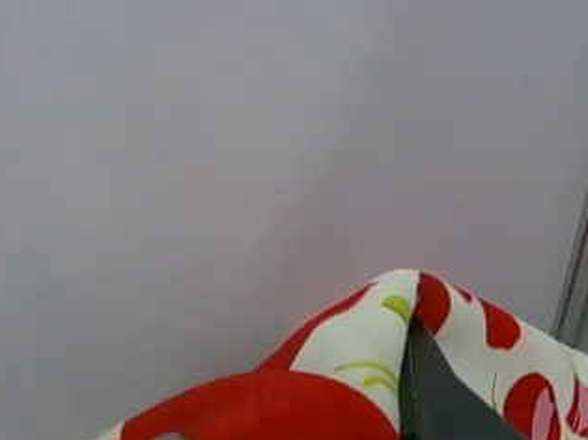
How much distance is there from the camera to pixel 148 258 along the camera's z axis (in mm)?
598

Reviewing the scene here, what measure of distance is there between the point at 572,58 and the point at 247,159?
0.889 feet

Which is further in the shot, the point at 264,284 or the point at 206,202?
the point at 264,284

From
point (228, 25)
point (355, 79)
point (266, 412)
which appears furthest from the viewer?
point (355, 79)

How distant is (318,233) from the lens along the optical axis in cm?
62.2

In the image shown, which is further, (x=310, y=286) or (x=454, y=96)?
(x=310, y=286)

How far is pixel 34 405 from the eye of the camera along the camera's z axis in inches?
26.49

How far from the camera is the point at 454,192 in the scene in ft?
2.064

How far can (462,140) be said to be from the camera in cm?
59.4

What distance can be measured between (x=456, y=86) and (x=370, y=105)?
0.070m

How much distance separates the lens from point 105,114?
1.684 feet

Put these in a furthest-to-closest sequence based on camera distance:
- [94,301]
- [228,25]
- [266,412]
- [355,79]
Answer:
[94,301] > [355,79] > [228,25] > [266,412]

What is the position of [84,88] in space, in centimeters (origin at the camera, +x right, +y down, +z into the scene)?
(-13.4, -8.5, 49.8)

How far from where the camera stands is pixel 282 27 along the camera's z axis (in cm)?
50.0

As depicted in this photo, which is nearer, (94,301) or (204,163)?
(204,163)

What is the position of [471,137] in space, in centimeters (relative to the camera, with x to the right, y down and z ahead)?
(14.7, -6.9, 59.3)

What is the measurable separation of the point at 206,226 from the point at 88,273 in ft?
0.319

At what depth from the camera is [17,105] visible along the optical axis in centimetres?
49.6

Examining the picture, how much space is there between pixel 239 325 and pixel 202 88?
0.241 metres

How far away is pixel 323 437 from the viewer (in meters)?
0.084

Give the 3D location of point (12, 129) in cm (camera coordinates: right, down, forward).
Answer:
(-18.1, -5.9, 50.6)

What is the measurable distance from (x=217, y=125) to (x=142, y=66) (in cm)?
6.8

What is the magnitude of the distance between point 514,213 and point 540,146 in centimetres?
7.4
